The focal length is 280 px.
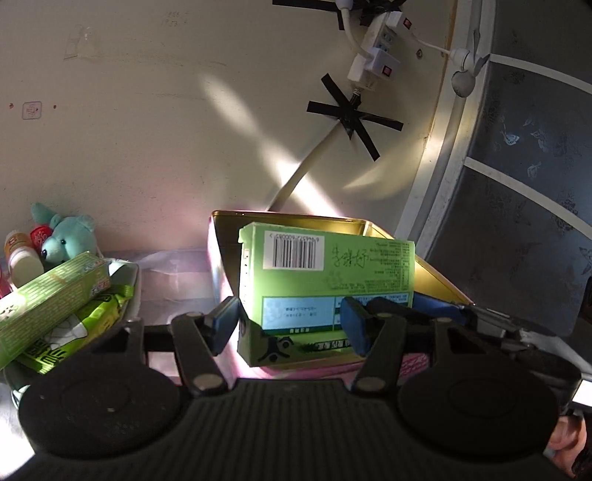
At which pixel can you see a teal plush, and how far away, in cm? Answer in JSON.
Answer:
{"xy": [66, 241], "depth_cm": 26.8}

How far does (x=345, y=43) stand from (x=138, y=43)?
1.056 ft

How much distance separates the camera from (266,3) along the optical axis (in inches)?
11.32

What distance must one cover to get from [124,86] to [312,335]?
0.357 m

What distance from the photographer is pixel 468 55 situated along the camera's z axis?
30.2 cm

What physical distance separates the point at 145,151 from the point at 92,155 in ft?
0.258

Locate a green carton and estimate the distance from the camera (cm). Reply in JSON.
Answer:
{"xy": [325, 274], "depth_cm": 14.9}

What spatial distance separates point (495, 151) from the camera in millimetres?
463

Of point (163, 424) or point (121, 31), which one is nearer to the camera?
point (163, 424)

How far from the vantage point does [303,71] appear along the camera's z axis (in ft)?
1.216

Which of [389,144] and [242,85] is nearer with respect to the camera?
[242,85]

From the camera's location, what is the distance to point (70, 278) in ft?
0.622

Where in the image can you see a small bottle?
[20, 255]

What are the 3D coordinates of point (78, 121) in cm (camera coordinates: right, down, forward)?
(-27.5, -15.2, 25.8)

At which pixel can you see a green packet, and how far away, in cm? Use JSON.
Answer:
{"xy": [73, 333], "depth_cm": 16.9}

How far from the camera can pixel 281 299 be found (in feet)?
0.453

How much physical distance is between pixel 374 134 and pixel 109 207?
18.90 inches

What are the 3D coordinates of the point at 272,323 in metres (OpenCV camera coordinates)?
(-0.008, 0.043, 0.135)

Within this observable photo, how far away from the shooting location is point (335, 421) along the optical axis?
0.048 m

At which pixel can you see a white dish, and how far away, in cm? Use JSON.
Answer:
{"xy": [131, 274], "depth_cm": 27.6}

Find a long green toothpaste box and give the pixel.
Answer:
(47,292)

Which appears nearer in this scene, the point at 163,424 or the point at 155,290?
the point at 163,424

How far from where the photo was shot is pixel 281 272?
5.49 inches
